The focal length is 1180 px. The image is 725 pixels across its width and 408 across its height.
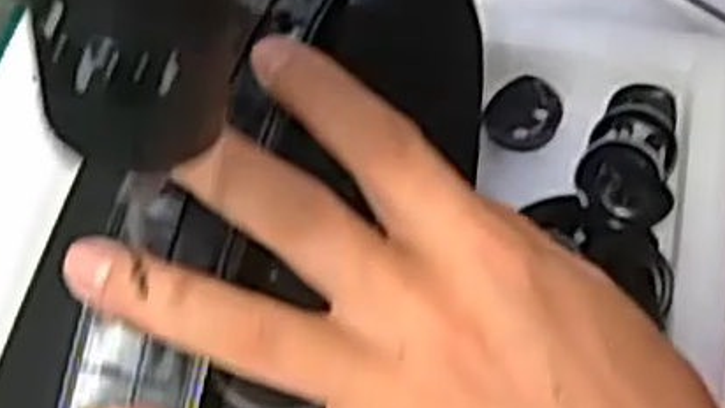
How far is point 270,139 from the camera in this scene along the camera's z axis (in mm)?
332

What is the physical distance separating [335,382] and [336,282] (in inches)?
0.97

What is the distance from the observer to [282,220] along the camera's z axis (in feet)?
0.956

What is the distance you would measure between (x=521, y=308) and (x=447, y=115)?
20.9cm

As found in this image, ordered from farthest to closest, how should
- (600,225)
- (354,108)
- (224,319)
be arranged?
(600,225) → (354,108) → (224,319)

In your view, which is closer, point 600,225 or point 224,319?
point 224,319

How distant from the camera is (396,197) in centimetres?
30.0

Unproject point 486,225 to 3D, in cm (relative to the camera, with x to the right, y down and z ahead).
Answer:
(3.1, 0.6, 29.7)

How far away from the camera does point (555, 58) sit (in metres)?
0.502

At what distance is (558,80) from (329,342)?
25.2 centimetres

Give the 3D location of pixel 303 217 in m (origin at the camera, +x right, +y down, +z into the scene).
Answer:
(-0.014, 0.003, 0.291)

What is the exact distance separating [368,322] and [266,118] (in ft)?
0.245

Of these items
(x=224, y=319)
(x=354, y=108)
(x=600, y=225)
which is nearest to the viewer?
(x=224, y=319)

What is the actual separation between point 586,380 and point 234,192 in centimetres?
9.9

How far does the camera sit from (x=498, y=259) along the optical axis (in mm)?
294

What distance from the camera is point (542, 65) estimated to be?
1.652 ft

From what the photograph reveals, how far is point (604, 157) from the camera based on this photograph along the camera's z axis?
47.3 centimetres

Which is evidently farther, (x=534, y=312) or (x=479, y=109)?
(x=479, y=109)

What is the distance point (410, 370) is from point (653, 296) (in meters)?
0.183

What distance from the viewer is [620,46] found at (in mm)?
501

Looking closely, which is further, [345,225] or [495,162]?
[495,162]

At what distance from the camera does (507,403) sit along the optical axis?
285 millimetres

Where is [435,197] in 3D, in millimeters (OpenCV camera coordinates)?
(18, -2, 297)
